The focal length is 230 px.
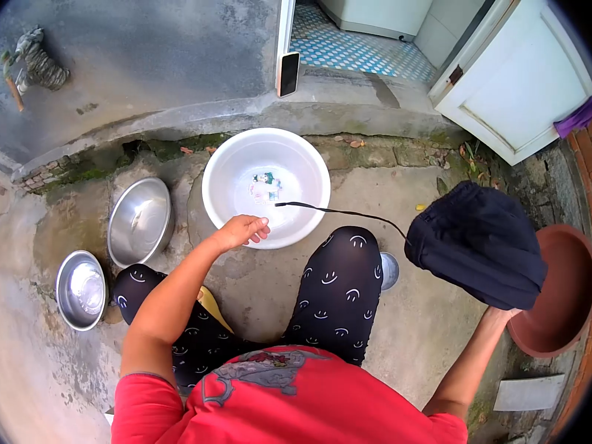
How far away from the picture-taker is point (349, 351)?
15.72 inches

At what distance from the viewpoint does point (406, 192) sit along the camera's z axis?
3.037ft

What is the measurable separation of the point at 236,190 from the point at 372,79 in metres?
0.760

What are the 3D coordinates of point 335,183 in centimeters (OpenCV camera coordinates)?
(15.9, -15.3, 89.5)

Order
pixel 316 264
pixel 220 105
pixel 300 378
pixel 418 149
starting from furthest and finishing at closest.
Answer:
pixel 418 149 > pixel 220 105 > pixel 316 264 > pixel 300 378

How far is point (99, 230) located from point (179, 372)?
885 mm

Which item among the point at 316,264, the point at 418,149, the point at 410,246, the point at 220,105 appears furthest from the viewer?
the point at 418,149

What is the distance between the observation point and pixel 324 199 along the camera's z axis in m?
0.708

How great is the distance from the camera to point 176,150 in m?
0.854

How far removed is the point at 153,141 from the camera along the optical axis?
78.4cm

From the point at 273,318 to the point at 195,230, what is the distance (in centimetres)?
43.9

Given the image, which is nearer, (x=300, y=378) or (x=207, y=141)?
(x=300, y=378)

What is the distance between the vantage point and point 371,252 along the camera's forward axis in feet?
1.254

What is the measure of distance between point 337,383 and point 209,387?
0.168 meters

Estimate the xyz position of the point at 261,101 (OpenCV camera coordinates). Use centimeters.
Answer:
(-12.1, -44.1, 74.9)

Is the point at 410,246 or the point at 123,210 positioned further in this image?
the point at 123,210

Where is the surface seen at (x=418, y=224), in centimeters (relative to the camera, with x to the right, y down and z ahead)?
(22.3, 0.4, 37.2)

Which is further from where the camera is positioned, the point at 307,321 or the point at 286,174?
the point at 286,174

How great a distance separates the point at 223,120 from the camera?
76.4 cm

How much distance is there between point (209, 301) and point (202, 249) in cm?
40.8

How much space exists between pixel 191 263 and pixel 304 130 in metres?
0.729

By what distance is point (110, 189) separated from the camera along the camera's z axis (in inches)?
32.75

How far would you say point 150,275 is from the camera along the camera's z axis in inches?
14.64
